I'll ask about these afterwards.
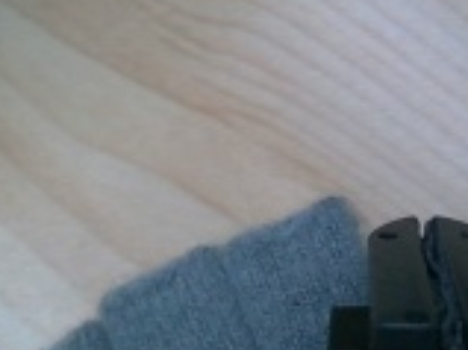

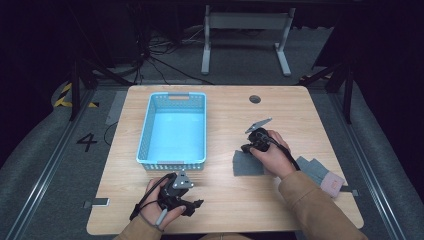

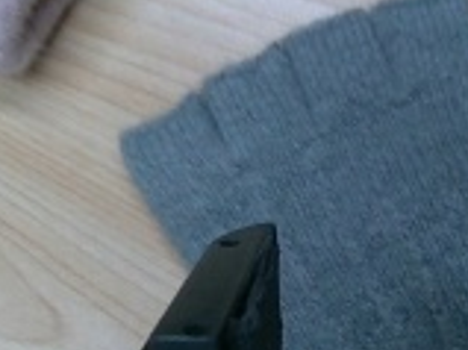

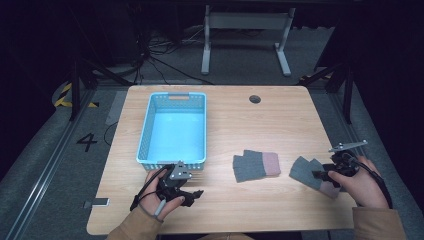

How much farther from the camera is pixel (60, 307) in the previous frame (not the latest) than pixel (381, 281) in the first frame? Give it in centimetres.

8.0 cm

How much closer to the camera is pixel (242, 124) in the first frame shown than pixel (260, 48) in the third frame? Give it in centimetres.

3.2 cm

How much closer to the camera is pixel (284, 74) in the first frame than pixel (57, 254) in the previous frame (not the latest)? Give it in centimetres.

2.8 cm

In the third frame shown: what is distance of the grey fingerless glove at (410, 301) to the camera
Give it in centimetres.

Approx. 13.5 cm

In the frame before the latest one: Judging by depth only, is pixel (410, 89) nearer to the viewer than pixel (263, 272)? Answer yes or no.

No

